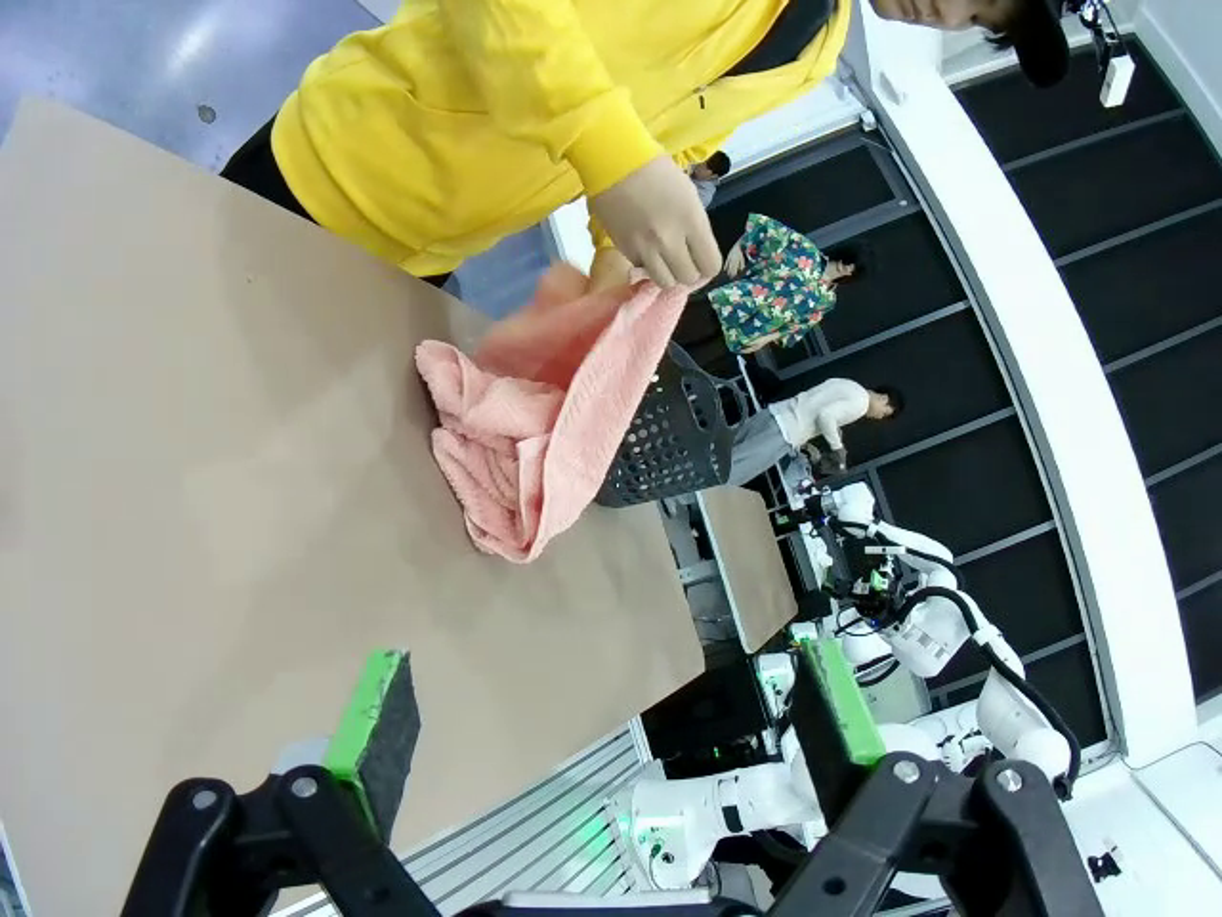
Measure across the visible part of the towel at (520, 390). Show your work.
Real size: about 23.4 cm
Edge pixels: (422, 344), (620, 437)
Apparent size = sqrt((620 - 422)^2 + (437 - 344)^2) = 219 px
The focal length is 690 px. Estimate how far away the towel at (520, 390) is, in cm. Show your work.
Depth = focal length * real size / apparent size = 690 * 23.4 / 219 = 73.7 cm
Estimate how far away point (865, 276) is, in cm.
401.8
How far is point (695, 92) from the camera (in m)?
0.722
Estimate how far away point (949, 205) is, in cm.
372.4
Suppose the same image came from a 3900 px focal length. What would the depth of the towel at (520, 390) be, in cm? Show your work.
Depth = focal length * real size / apparent size = 3900 * 23.4 / 219 = 416.7 cm
